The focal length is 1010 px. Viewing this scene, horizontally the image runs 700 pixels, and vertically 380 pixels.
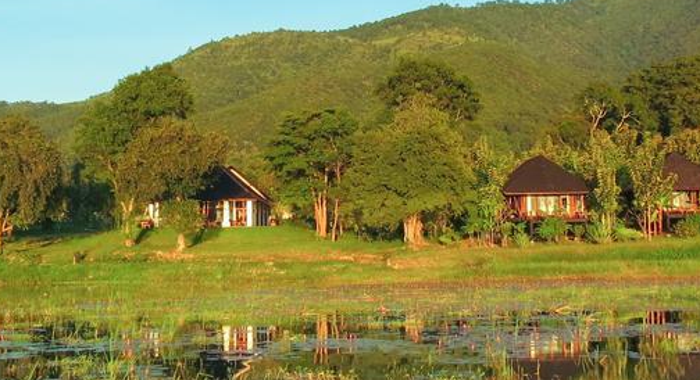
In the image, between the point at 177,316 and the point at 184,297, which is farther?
the point at 184,297

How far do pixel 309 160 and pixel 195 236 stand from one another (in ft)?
33.7

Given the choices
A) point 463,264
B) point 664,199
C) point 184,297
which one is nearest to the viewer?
point 184,297

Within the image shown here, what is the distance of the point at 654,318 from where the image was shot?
35.5m

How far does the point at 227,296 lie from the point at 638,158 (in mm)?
34385

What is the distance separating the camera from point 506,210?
7047cm

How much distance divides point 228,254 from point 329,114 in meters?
17.0

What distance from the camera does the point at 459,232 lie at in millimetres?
70562

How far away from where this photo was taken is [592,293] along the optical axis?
45655 millimetres

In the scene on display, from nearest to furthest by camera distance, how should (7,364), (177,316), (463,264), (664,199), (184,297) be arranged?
(7,364) → (177,316) → (184,297) → (463,264) → (664,199)

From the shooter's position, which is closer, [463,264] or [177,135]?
[463,264]

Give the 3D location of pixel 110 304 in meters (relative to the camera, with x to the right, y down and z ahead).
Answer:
(-10.61, 5.12, 45.97)

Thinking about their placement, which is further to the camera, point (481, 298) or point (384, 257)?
point (384, 257)

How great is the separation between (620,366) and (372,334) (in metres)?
9.98

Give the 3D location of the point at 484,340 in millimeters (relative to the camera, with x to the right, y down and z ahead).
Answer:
(3983, 4477, 29806)

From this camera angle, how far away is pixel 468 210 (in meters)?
67.8

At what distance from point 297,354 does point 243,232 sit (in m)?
49.4

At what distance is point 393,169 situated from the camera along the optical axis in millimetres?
67166

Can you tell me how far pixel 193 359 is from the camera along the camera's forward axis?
89.7ft

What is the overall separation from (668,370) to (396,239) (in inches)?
1935

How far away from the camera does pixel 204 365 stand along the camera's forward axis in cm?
2635

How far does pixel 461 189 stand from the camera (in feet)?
220

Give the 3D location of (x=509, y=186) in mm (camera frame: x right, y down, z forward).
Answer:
(11503, -252, 72670)
